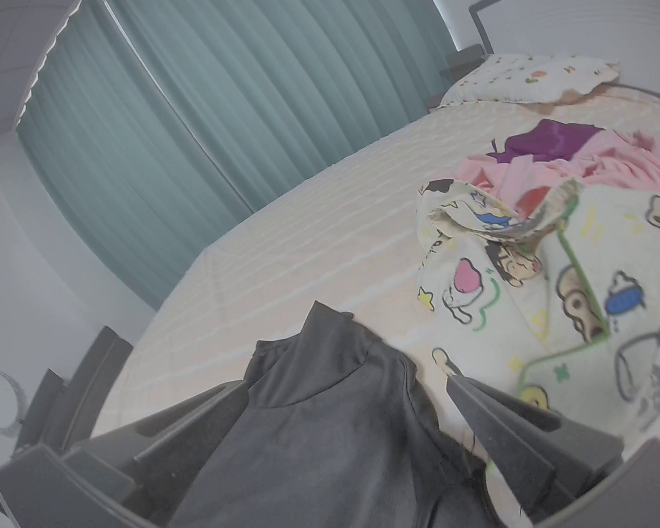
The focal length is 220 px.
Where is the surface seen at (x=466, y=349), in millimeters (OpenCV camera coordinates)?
(78, 49, 108)

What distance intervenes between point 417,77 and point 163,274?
8.028 ft

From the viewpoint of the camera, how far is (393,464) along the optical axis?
11.2 cm

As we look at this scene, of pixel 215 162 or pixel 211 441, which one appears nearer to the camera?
pixel 211 441

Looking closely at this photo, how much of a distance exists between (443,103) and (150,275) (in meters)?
2.497

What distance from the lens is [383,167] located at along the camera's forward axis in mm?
571

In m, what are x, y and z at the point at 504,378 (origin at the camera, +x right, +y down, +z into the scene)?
(0.089, 0.058, 0.085)

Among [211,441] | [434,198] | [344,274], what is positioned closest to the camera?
[211,441]

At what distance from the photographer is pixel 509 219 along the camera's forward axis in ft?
0.474

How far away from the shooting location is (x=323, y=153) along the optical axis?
4.264 ft

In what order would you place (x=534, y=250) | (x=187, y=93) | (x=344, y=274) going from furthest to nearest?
(x=187, y=93) > (x=344, y=274) > (x=534, y=250)

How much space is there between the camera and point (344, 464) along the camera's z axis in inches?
5.04

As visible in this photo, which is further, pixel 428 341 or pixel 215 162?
pixel 215 162

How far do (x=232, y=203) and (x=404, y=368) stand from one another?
1.547 metres

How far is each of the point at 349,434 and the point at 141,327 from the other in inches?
99.63

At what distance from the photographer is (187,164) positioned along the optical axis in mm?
1249

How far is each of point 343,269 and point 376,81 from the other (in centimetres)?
134.1

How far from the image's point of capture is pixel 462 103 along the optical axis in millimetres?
698

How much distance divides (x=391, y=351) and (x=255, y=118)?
4.725ft

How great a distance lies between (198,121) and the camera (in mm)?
1108

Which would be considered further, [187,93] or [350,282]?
[187,93]

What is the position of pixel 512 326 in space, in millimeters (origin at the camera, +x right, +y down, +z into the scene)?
(98, 33, 94)

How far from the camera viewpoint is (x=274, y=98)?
1.096 meters
